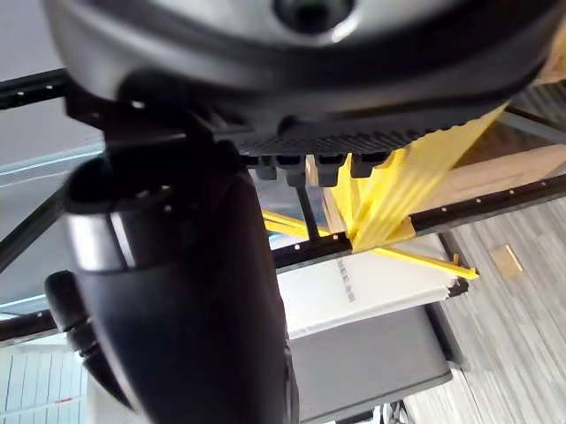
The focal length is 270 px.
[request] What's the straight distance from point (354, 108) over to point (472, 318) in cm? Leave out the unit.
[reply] 158.2
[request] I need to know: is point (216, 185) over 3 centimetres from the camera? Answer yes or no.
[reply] yes
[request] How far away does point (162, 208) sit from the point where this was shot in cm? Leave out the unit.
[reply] 4.4
